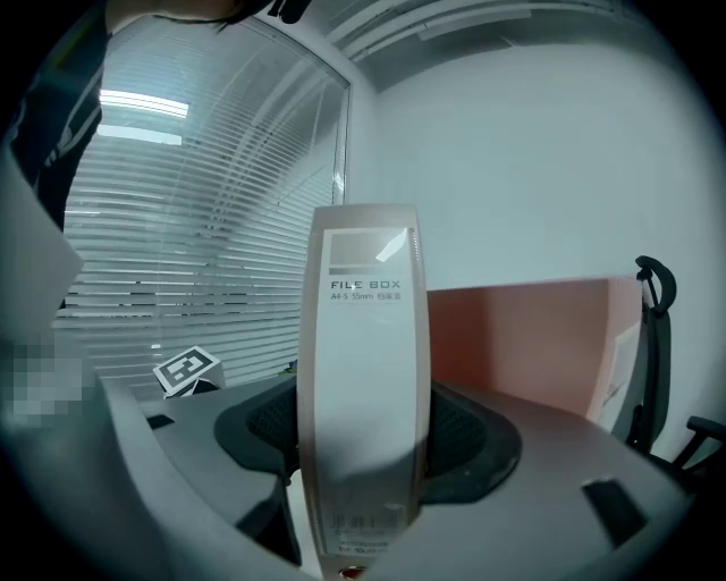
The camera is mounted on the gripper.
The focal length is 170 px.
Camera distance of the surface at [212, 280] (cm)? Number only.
33.3
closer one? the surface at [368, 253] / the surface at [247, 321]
surface at [368, 253]
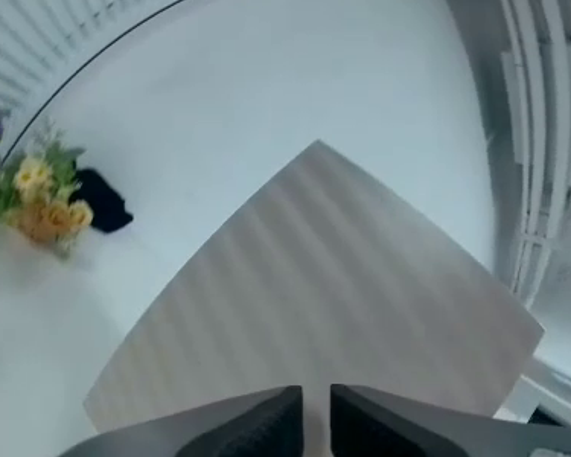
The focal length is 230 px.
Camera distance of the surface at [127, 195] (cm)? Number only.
59.2
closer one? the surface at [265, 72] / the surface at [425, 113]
surface at [265, 72]
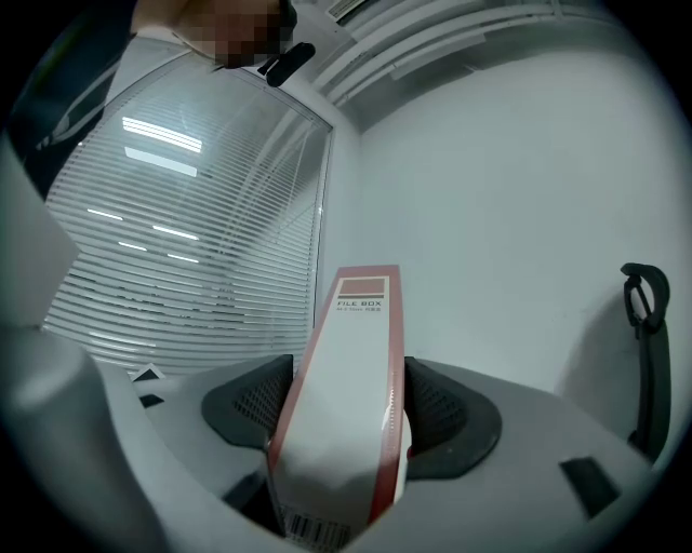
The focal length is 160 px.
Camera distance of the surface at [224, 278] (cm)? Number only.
44.5
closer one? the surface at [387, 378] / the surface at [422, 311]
surface at [387, 378]
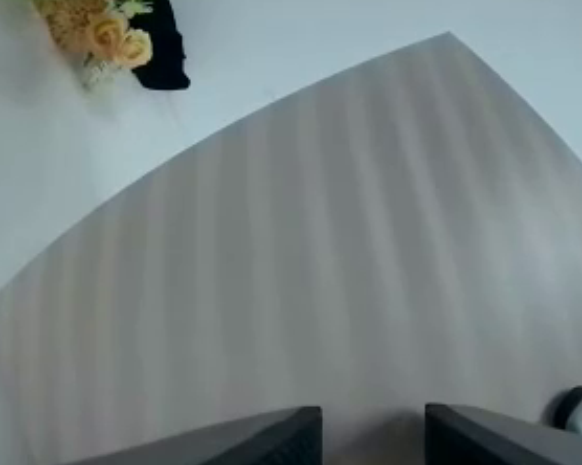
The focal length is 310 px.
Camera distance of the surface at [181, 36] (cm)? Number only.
54.4
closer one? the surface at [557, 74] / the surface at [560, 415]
surface at [560, 415]
